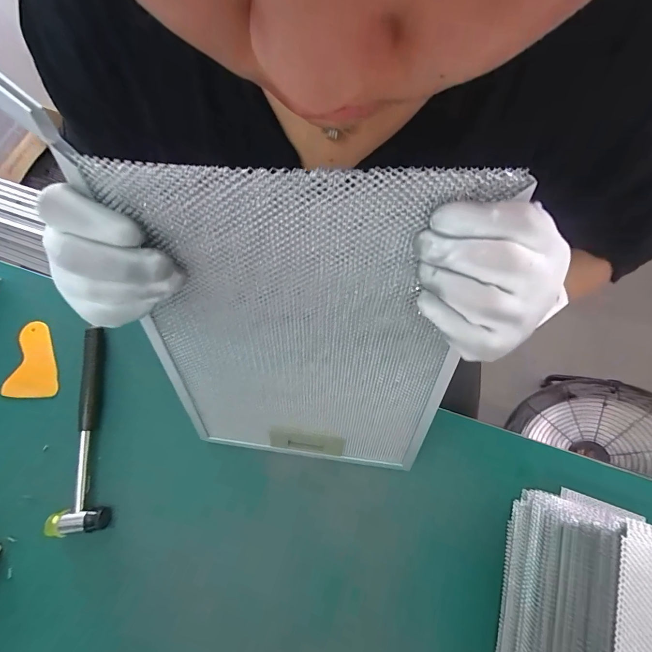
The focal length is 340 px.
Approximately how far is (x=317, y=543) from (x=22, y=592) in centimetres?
33.3

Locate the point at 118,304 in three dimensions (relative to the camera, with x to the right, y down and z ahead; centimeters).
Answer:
(-13.0, -1.3, 21.1)

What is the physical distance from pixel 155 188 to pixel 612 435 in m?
1.067

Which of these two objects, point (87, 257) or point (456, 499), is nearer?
point (87, 257)

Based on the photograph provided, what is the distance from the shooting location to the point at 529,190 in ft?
0.596

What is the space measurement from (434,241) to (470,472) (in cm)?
34.0

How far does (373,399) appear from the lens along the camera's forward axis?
33.5cm

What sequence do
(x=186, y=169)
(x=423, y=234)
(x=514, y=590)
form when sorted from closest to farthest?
1. (x=186, y=169)
2. (x=423, y=234)
3. (x=514, y=590)

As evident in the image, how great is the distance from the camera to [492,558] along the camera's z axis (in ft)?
1.263

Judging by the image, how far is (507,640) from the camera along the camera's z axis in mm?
353

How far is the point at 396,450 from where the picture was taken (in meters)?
0.378

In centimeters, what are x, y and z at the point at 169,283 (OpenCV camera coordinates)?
(-10.0, -2.7, 21.6)

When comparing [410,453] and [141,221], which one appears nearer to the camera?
[141,221]

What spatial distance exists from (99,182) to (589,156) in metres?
0.297

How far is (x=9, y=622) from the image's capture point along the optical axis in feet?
1.198

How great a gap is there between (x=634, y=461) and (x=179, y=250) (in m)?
1.025

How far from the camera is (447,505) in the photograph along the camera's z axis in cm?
41.2

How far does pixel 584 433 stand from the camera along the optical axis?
852 millimetres

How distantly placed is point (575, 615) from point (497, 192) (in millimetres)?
360

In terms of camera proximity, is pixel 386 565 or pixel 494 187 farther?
pixel 386 565

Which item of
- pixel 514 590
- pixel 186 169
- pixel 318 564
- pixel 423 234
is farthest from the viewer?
pixel 318 564

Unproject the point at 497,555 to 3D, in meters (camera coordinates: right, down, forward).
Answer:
(0.196, 0.262, 0.386)

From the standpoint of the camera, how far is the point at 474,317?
188 mm
